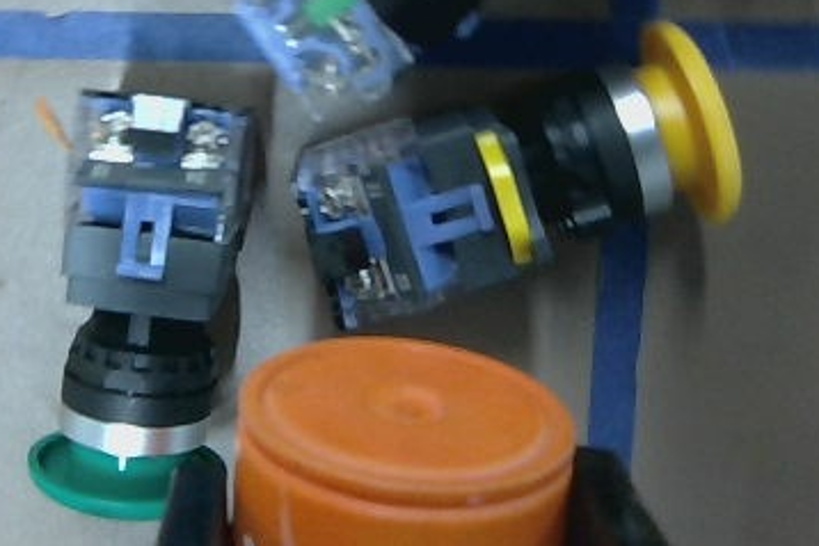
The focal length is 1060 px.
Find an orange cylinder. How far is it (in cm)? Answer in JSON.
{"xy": [401, 464], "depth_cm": 12.7}
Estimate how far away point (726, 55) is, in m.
0.215
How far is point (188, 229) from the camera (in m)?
0.188
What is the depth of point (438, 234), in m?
0.186
